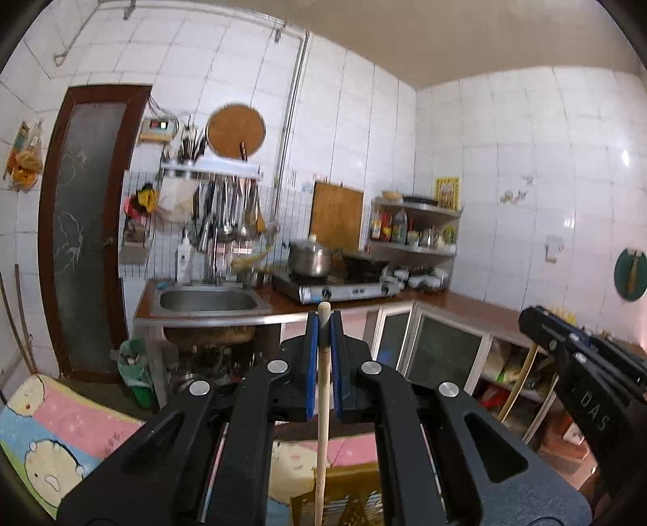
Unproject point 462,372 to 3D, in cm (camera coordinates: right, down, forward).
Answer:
(81.1, 66.7, 117.9)

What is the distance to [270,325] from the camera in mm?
1077

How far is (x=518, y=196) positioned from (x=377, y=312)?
1352 millimetres

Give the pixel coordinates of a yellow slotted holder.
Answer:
(356, 498)

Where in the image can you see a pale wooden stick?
(322, 425)

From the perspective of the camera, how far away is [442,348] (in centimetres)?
131.7

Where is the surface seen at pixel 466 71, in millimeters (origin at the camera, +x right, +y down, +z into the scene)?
(1287, -1669, 1495)

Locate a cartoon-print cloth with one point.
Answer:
(61,429)

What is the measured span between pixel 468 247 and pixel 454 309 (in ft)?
2.16

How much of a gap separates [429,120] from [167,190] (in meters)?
2.28

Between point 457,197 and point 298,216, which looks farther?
point 457,197

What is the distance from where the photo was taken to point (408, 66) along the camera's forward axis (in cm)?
168.9

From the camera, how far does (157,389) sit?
0.78 m

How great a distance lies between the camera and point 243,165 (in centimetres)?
133.4

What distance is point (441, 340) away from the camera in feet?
4.38

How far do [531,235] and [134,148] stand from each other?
2.56 metres

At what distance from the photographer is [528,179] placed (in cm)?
128.5

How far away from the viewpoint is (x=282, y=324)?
1.02 metres

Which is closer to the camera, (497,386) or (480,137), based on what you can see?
(497,386)

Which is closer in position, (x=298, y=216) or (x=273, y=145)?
(x=273, y=145)
